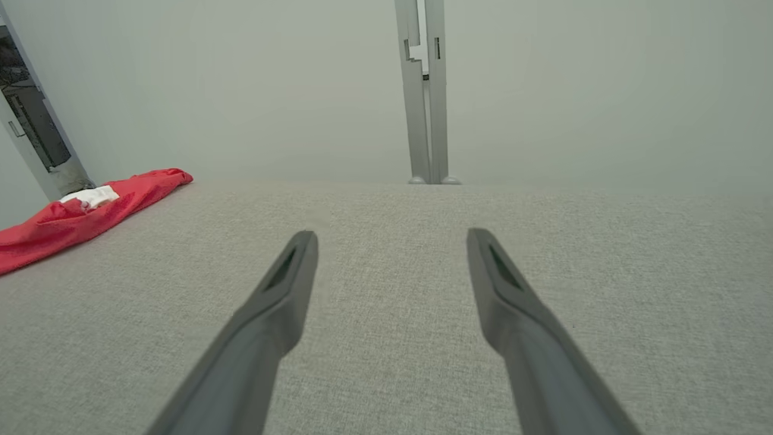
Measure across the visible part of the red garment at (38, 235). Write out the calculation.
True size ≈ 4.4 cm
Opposite edges: (31, 218), (47, 256)
Apparent size = √((47 - 31)² + (256 - 218)²) = 41 px
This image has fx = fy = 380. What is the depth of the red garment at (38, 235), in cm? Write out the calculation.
Distance = focal length × true size / apparent size = 380 × 4.4 / 41 = 40.8 cm
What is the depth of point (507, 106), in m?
0.661
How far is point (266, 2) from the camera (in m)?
0.690
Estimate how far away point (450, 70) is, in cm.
66.2
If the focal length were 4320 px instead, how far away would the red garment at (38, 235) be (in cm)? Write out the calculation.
Distance = focal length × true size / apparent size = 4320 × 4.4 / 41 = 463.6 cm
